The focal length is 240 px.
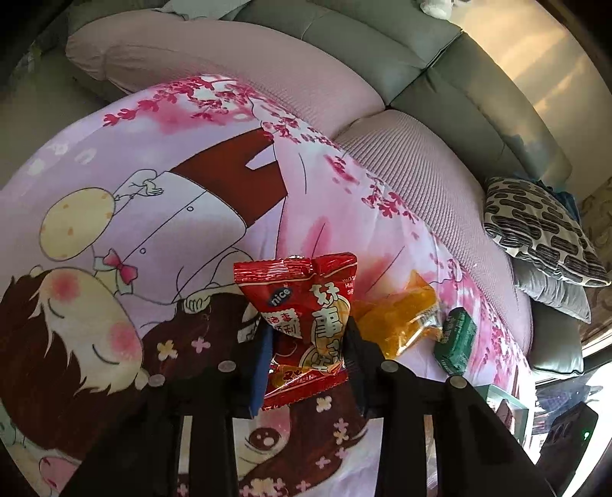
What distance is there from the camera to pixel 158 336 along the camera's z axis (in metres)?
0.116

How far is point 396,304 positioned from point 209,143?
204mm

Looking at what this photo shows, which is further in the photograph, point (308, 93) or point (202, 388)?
point (308, 93)

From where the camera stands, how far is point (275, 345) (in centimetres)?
11.1

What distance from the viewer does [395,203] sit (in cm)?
27.9

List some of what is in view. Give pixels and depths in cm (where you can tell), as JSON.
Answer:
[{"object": "cartoon blanket", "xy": [153, 172], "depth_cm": 14.3}, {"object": "red snack packet", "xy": [306, 302], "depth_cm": 10.6}, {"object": "patterned pillow", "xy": [543, 229]}]

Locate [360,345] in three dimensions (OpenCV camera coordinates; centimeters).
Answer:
(2.3, 3.4, 9.2)

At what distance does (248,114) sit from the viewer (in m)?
0.224

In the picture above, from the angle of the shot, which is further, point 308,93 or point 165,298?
point 308,93

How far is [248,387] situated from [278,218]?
5.30 inches

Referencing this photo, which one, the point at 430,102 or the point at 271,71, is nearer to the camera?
the point at 271,71

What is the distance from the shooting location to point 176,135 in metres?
0.166

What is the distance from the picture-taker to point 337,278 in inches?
4.50

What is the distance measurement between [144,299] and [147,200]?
0.069 m

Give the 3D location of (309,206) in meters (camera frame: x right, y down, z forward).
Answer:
(0.004, -0.050, 0.204)

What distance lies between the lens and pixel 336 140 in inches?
14.12

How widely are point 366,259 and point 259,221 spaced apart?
0.343ft

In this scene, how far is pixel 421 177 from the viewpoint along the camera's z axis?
366 mm
